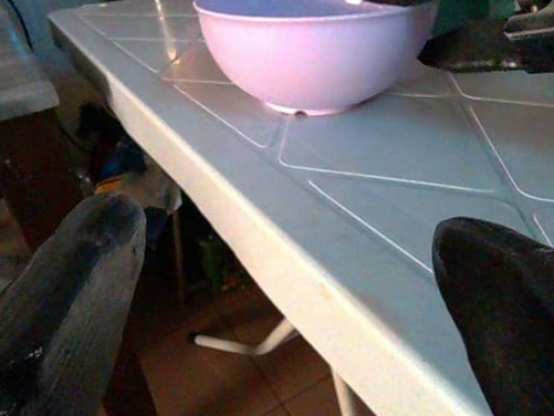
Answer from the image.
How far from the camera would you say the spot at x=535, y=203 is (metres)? 0.187 metres
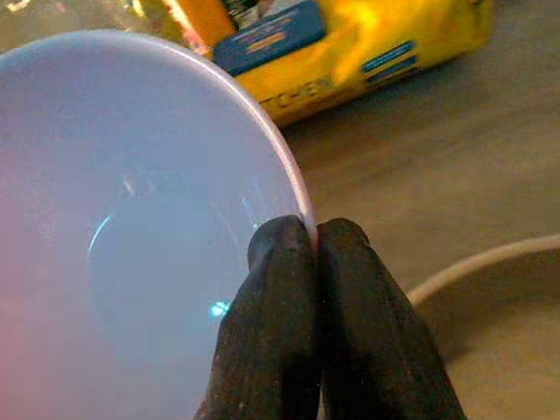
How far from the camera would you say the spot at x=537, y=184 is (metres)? 0.162 metres
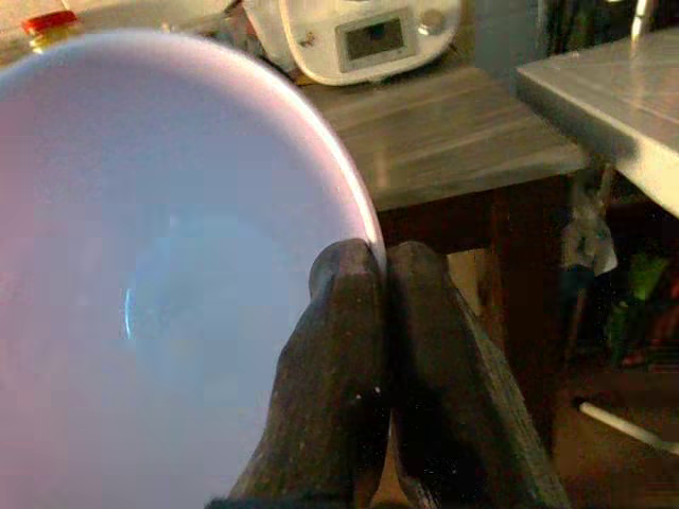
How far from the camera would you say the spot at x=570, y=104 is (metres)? 0.422 metres
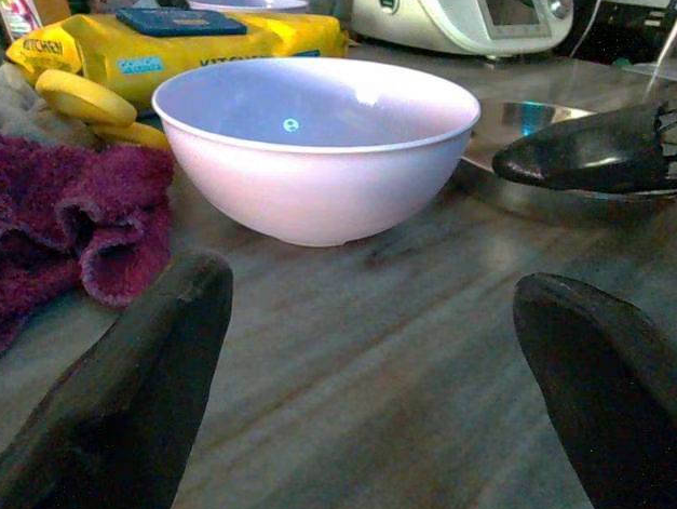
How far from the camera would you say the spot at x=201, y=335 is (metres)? 0.079 metres
